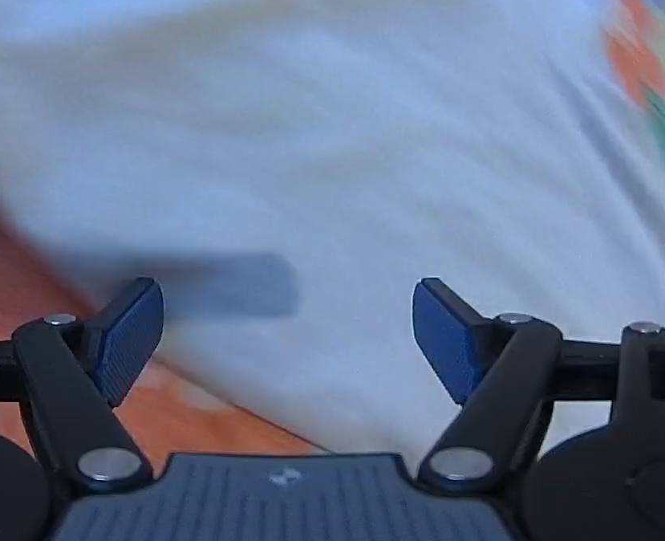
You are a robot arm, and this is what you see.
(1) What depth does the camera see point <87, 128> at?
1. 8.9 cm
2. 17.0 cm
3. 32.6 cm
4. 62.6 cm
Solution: 2
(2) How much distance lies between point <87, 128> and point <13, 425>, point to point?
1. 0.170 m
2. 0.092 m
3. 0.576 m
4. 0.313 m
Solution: 2
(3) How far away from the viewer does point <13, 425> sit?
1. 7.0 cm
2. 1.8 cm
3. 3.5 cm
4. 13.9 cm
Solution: 4
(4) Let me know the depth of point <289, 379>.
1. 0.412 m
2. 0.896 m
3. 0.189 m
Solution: 3
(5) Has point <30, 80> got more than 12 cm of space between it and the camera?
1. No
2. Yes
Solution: 2
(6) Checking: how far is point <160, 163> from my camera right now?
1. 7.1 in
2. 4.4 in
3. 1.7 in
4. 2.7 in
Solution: 1
